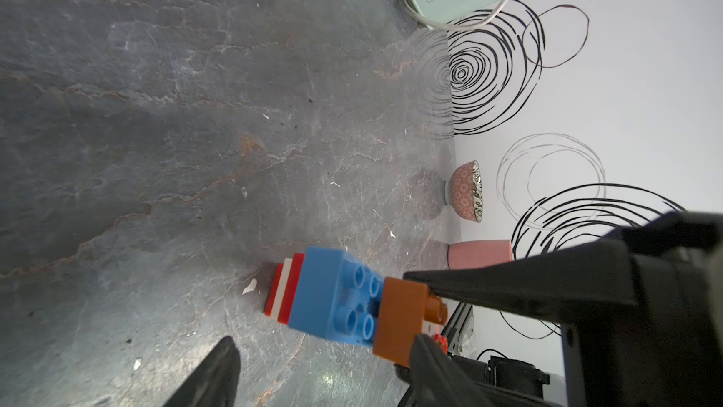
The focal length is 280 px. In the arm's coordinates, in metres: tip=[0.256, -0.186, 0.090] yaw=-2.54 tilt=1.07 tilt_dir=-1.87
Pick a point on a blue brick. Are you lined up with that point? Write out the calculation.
Blue brick: pixel (334, 300)
Spot straight below the gripper: (190, 302)
Gap right in the image ≈ 0.013 m
Gap up in the image ≈ 0.009 m
Image right, in the arm's axes = (cos(yaw), sin(yaw)) = (cos(-2.54), sin(-2.54)) = (-0.824, -0.566)
Image up, in the arm's axes = (-sin(yaw), cos(yaw)) = (0.566, -0.824)
Move = gap right × image right + gap up × image up = 0.013 × (-0.824, -0.566) + 0.009 × (0.566, -0.824) = (-0.006, -0.015) m
Goal = tip + move = (0.256, -0.186) + (-0.006, -0.015) = (0.250, -0.201) m
Distance to move = √((-0.006)² + (-0.015)²) = 0.016 m
Lined up (within 0.02 m)? 0.016 < 0.02, so yes
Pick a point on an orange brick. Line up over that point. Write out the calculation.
Orange brick: pixel (400, 318)
Spot straight below the gripper: (190, 302)
Gap right in the image ≈ 0.040 m
Gap up in the image ≈ -0.001 m
Image right, in the arm's axes = (cos(yaw), sin(yaw)) = (cos(-2.54), sin(-2.54)) = (-0.824, -0.566)
Image up, in the arm's axes = (-sin(yaw), cos(yaw)) = (0.566, -0.824)
Move = gap right × image right + gap up × image up = 0.040 × (-0.824, -0.566) + (-0.001) × (0.566, -0.824) = (-0.034, -0.022) m
Goal = tip + move = (0.256, -0.186) + (-0.034, -0.022) = (0.222, -0.208) m
Distance to move = √((-0.034)² + (-0.022)²) = 0.040 m
Lined up before moving (within 0.02 m)? 0.040 ≥ 0.02, so no
